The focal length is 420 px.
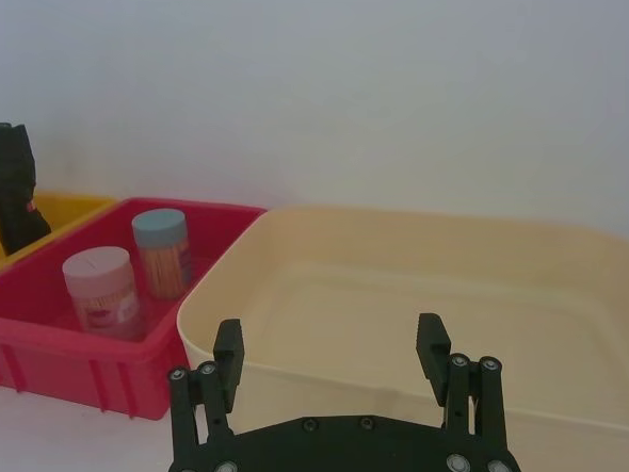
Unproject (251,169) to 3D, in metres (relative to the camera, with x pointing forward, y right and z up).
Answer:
(0.463, -0.070, 0.073)

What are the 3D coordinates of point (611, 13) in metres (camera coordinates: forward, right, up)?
(0.317, 0.226, 0.170)

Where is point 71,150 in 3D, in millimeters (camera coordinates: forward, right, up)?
(507, -297, 104)

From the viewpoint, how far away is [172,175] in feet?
1.609

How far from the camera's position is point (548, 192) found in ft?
1.277

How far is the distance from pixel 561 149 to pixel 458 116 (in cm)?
9.4

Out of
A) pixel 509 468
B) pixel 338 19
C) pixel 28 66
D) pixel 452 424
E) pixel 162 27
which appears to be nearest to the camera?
pixel 509 468

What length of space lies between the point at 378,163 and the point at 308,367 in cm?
21.0

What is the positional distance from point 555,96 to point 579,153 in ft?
0.185

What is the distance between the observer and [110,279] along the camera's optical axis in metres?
0.312

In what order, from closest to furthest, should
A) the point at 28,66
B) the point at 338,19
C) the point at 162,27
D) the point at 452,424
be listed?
the point at 452,424 → the point at 338,19 → the point at 162,27 → the point at 28,66

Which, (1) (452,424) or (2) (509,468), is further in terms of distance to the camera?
(1) (452,424)

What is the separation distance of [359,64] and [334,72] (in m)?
0.025

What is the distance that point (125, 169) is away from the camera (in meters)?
0.501

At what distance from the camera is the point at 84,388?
11.24 inches

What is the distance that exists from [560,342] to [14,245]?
21.30 inches

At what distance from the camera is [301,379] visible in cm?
20.0

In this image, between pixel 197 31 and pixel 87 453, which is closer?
pixel 87 453

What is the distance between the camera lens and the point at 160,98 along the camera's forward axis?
45.1 centimetres

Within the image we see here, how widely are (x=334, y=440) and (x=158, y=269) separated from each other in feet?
1.086

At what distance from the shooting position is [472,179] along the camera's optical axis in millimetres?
403

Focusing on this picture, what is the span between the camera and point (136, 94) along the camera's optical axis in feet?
1.495
